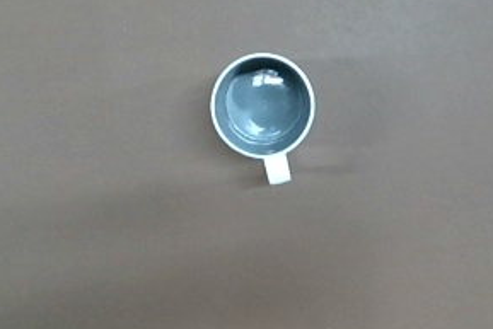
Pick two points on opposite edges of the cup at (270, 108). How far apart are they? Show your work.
Real span ≈ 8.6 cm
Opposite edges: (235, 148), (302, 74)
Span in the image = √((302 - 235)² + (148 - 74)²) = 100 px
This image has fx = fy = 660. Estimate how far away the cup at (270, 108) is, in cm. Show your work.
Distance = focal length × real span / span in the image = 660 × 8.6 / 100 = 56.8 cm
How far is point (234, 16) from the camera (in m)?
0.60
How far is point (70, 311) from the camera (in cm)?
64.7
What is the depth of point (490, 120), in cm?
61.8
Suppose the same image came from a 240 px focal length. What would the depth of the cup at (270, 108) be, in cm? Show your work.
Distance = focal length × real span / span in the image = 240 × 8.6 / 100 = 20.6 cm
